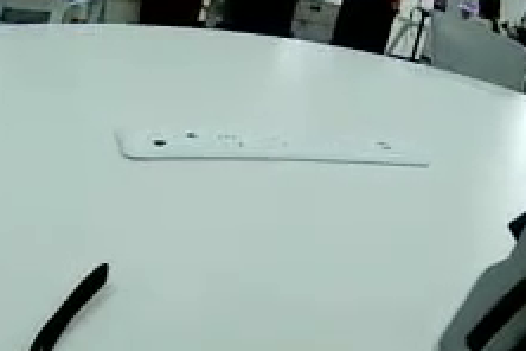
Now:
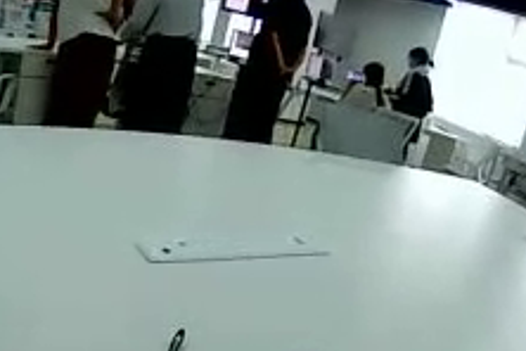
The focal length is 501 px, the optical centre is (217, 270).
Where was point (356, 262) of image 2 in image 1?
[465, 180]
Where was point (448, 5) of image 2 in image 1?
out of view
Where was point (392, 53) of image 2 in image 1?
out of view
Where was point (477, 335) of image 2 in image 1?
out of view
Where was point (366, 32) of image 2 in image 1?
out of view
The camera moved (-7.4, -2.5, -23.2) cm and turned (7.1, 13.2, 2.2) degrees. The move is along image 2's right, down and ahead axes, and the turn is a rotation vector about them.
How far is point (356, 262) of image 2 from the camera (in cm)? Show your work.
Same point in image 1: (465, 180)
Lens distortion: too large to triangulate
Depth ≈ 73.8 cm
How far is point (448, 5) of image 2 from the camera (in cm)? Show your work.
Same point in image 1: out of view, so can't triangulate
Depth ≈ 561.0 cm
